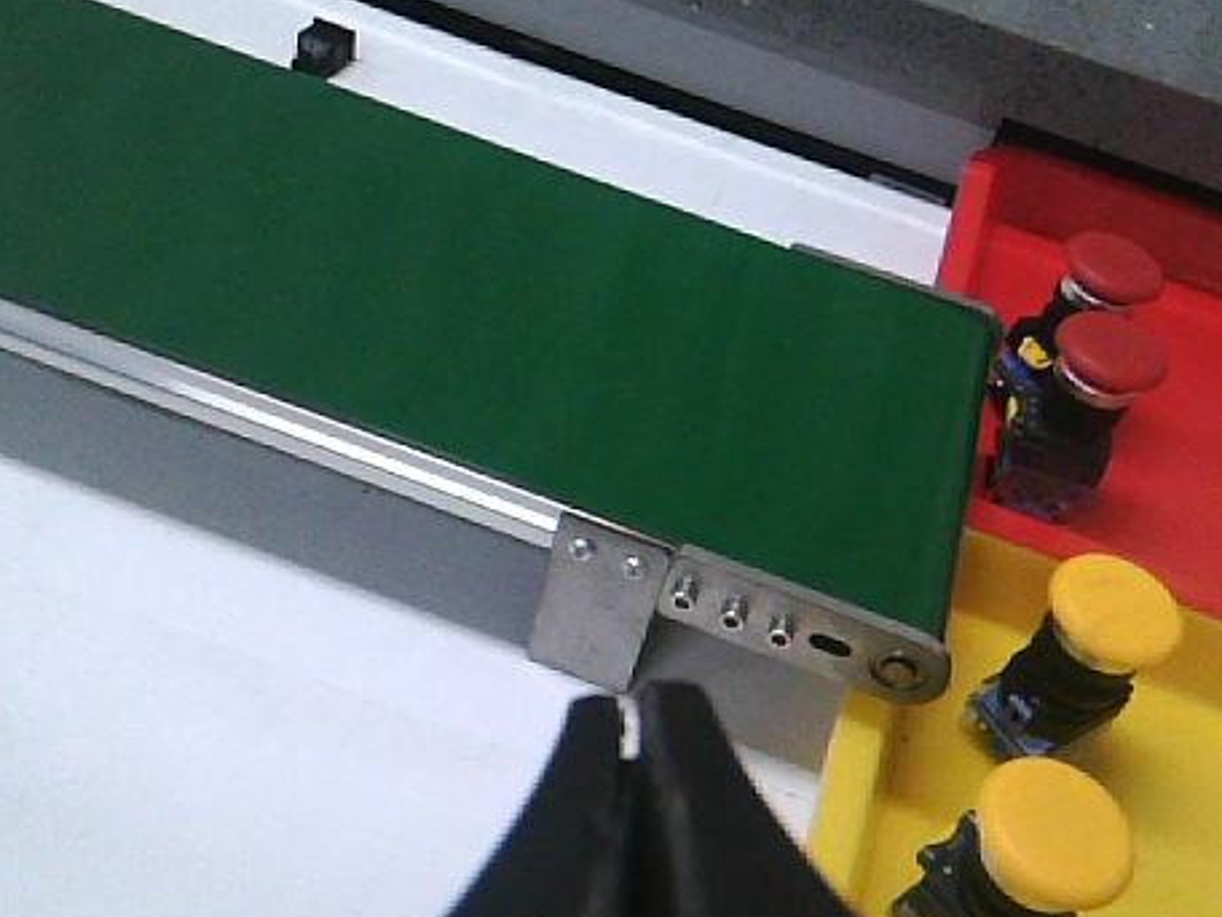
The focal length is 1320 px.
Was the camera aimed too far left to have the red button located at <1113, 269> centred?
yes
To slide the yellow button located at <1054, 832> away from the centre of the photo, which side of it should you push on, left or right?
left
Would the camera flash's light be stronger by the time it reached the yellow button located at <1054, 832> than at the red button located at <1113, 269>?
yes
